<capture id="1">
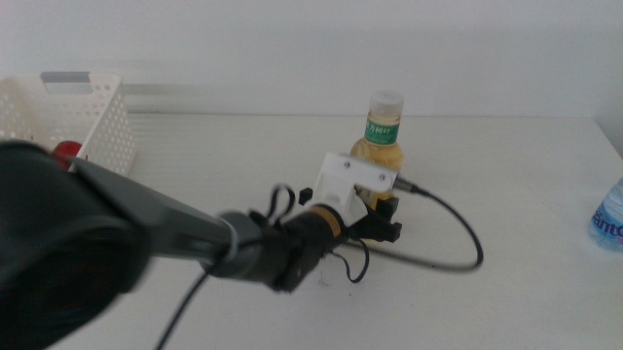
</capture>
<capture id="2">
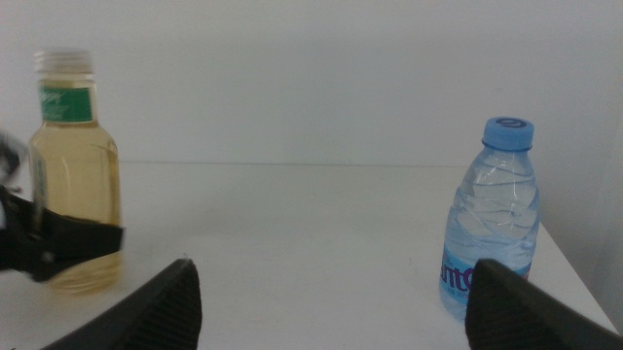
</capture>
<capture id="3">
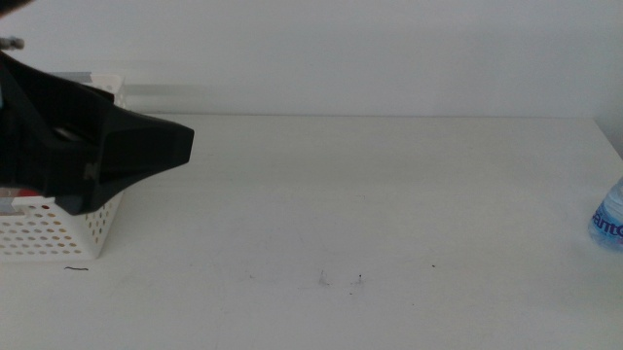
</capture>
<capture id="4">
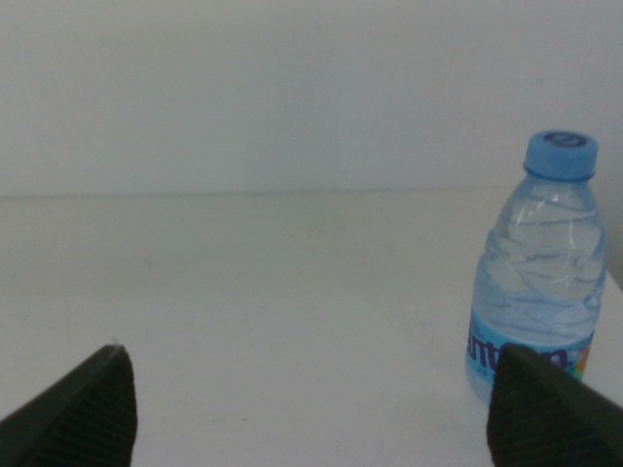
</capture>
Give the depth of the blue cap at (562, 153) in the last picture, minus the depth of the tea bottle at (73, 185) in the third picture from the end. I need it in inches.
-2.9 inches.
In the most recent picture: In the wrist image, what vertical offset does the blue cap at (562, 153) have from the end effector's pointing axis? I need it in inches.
0.4 inches up.
